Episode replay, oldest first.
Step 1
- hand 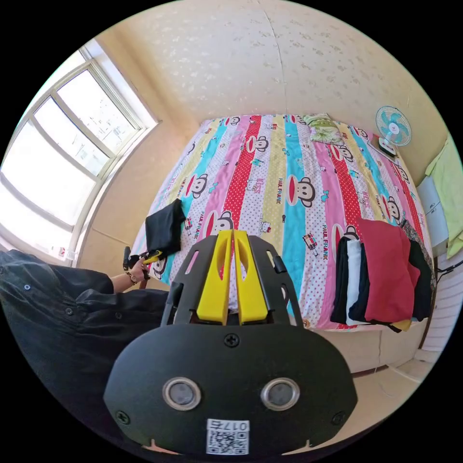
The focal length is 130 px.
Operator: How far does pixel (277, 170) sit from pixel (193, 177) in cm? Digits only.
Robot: 59
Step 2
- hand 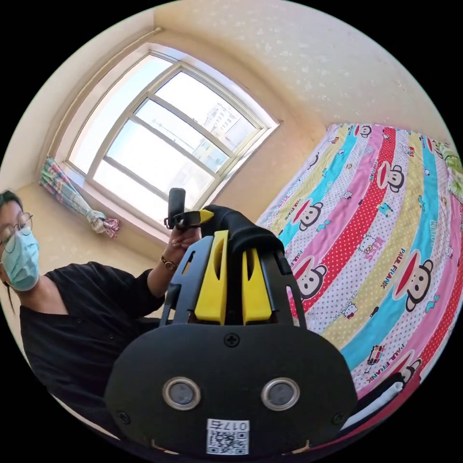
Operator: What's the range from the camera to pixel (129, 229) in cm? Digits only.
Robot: 116
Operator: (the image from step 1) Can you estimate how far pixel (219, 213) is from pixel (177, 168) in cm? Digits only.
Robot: 65
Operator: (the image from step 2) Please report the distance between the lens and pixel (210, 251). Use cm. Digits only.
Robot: 10
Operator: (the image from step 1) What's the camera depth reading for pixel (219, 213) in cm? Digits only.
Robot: 75
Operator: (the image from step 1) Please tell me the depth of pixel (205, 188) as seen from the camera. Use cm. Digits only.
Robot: 85
